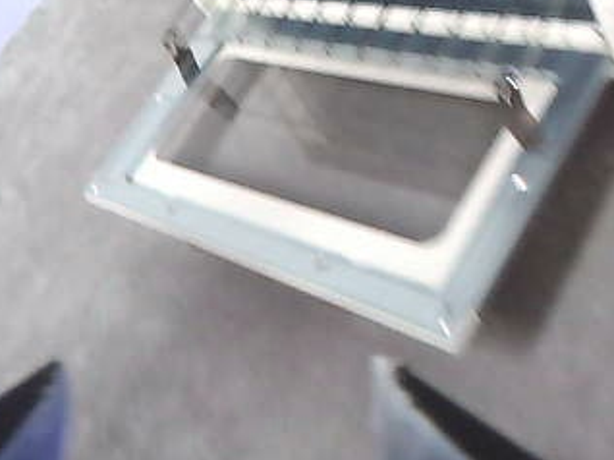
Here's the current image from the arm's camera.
Q1. Farther one, the surface at (211, 171) or the surface at (611, 161)?
[a] the surface at (211, 171) [b] the surface at (611, 161)
A1. a

Q2. Need to know the nearer one: the surface at (518, 182) or the surface at (143, 285).
[a] the surface at (143, 285) [b] the surface at (518, 182)
A2. b

Q3. does the camera sit more than 20 centimeters from the surface at (435, 60)
[a] No [b] Yes
A3. b

Q4. please estimate depth for the surface at (551, 263)
[a] 43.3 centimeters [b] 92.8 centimeters
A4. a

Q5. depth of the surface at (576, 283)
[a] 42.2 centimeters [b] 25.2 centimeters
A5. a

Q6. How far apart, point to point, are the surface at (435, 60) and the surface at (518, 182)?
[a] 19.0 centimeters [b] 9.8 centimeters
A6. b

